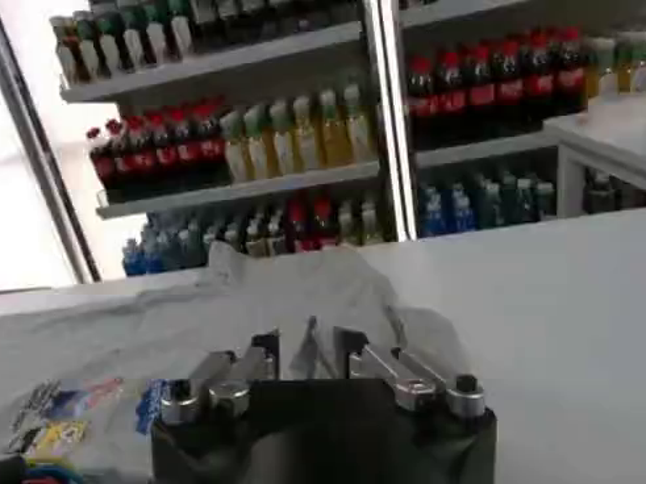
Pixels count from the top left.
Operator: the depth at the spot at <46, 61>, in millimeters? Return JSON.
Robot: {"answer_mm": 1810}
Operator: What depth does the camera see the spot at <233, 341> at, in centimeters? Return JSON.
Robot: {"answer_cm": 37.5}
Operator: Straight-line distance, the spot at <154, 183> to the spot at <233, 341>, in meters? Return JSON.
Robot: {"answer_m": 1.105}
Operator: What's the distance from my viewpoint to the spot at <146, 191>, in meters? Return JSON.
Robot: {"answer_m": 1.333}
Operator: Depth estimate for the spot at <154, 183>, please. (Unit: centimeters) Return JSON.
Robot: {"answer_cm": 134.6}
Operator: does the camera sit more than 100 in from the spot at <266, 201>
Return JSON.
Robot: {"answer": false}
